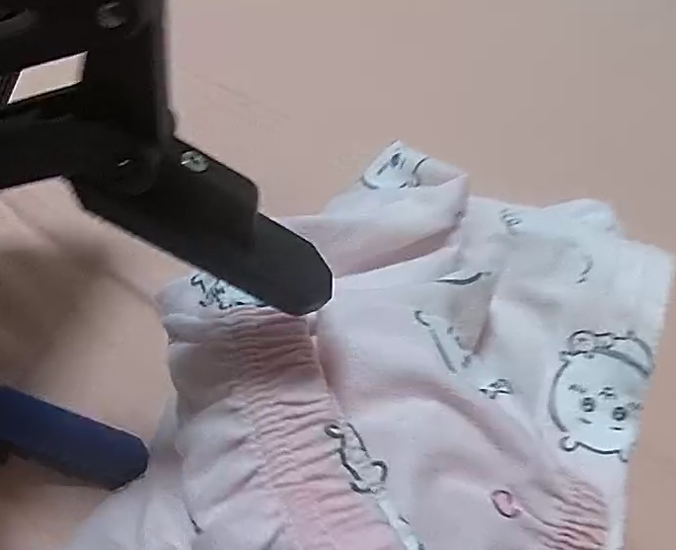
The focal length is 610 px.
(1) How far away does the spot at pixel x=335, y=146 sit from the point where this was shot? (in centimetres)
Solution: 30.2
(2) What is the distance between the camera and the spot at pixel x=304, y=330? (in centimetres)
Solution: 15.7
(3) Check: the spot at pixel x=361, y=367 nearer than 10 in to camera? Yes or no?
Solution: Yes.
